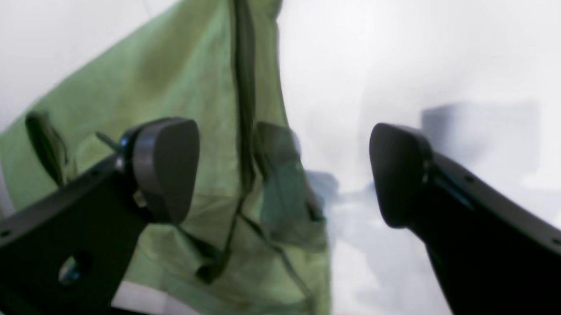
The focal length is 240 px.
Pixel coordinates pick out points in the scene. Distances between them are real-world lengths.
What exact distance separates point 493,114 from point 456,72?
1.00 inches

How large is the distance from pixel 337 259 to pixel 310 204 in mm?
45

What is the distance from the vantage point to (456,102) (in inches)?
4.51

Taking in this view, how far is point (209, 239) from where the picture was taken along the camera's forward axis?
208mm

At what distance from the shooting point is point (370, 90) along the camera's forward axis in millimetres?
129

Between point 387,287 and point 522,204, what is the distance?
9.0cm

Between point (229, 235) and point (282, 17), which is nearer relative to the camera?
point (282, 17)

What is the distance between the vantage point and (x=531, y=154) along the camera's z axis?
4.23 inches

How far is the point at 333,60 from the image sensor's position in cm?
13.2

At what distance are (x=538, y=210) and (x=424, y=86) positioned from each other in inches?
3.12

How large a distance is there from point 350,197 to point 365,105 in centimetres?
5.7

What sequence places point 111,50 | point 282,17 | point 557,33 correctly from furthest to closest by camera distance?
point 111,50, point 282,17, point 557,33

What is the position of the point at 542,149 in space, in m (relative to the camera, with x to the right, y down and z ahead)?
(0.116, -0.004, 0.105)

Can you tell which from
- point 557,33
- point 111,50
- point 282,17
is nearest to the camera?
point 557,33

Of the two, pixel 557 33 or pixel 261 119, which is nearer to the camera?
pixel 557 33

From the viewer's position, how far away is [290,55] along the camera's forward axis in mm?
141

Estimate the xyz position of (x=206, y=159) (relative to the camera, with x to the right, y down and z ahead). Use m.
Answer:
(-0.055, 0.002, 0.182)

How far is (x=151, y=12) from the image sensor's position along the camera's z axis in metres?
0.17

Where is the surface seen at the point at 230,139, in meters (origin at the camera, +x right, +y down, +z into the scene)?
(-0.034, -0.012, 0.166)

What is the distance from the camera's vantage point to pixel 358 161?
14.3cm

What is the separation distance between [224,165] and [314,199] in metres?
0.07

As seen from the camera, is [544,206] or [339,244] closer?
[544,206]

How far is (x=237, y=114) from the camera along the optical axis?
16.1cm
